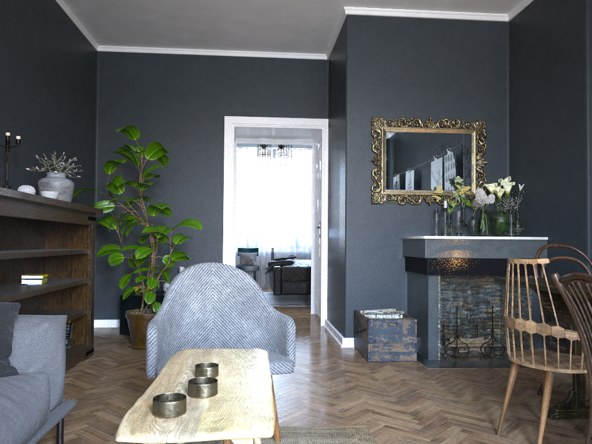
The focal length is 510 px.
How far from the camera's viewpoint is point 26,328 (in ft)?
6.70

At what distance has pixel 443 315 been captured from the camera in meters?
4.53

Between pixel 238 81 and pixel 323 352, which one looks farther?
pixel 238 81

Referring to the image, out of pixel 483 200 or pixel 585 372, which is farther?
pixel 483 200

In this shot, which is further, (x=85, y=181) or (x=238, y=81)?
(x=238, y=81)

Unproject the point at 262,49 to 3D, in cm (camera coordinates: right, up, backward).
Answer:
(-37, 196, -555)

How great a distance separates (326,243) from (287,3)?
2.45 meters

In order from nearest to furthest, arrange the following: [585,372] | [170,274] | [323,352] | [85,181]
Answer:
[585,372], [323,352], [85,181], [170,274]

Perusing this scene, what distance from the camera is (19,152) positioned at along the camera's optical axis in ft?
12.2

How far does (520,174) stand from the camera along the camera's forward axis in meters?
4.46

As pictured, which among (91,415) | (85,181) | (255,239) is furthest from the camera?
(255,239)

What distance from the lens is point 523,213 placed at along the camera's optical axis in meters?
4.40

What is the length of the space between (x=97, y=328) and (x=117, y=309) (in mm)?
270

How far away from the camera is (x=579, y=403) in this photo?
2.70 meters

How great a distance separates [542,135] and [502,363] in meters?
1.84

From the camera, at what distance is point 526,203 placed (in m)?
4.35

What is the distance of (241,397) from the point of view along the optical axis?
47.6 inches

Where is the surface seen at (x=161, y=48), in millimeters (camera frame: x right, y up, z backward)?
(-1457, 1964, -5535)

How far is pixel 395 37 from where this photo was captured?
460 cm

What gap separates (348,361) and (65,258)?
2.37m

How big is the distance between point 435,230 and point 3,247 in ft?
11.0

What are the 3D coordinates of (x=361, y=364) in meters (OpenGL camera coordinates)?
(0.49, -1.01, -3.85)

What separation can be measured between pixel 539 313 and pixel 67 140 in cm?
431
